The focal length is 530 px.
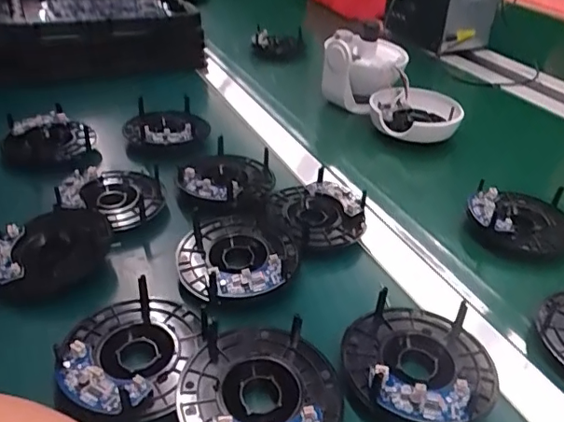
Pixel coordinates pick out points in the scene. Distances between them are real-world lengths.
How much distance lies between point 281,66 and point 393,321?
76.0 centimetres

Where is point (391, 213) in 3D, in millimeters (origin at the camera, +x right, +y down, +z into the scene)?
(114, 2, 551)

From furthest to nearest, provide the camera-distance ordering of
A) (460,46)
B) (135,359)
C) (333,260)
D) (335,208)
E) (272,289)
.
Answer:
(460,46) → (335,208) → (333,260) → (272,289) → (135,359)

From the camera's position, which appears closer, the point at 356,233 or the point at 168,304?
the point at 168,304

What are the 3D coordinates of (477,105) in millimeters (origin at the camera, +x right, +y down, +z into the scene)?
(396, -214, 1070)

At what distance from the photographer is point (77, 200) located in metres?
0.474

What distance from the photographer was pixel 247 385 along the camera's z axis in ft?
1.112

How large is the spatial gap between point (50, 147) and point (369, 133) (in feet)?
1.394

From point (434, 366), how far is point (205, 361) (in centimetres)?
15.7

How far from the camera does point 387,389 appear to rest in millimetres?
328

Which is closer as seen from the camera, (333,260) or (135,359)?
(135,359)

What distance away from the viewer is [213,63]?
0.924 metres

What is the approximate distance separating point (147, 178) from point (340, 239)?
0.679 ft

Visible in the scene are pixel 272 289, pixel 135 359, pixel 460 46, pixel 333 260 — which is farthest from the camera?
pixel 460 46

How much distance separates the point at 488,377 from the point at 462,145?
2.709 ft

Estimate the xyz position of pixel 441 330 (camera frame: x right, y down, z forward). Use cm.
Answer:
(11.8, 8.8, 39.3)

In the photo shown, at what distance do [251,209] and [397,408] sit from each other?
241 millimetres

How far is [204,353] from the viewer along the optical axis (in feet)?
1.157

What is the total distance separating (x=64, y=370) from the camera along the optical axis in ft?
1.078

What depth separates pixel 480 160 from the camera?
112.5 cm

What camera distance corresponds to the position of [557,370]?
0.388 m

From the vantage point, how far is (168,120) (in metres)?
0.651

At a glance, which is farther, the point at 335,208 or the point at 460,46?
the point at 460,46
